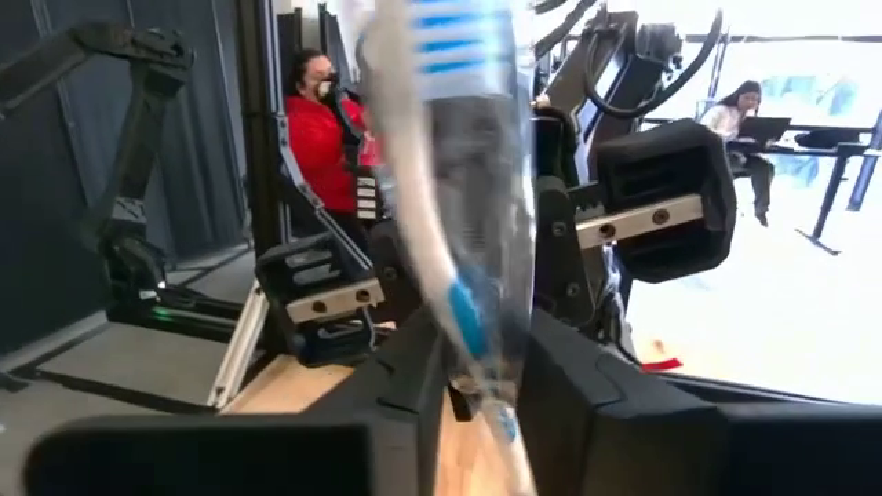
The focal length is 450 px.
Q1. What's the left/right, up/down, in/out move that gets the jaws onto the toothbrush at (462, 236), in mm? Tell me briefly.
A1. 6 mm left, 26 mm up and 12 mm back to get there.

